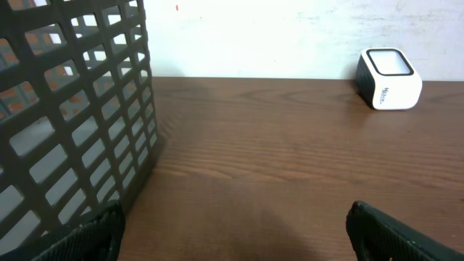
1. How far ahead of the fingertips, along the gripper's axis, is the grey basket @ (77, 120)?
7.7 cm ahead.
2. lateral offset of the grey basket from the gripper fingers?
Something like 10.6 cm left.
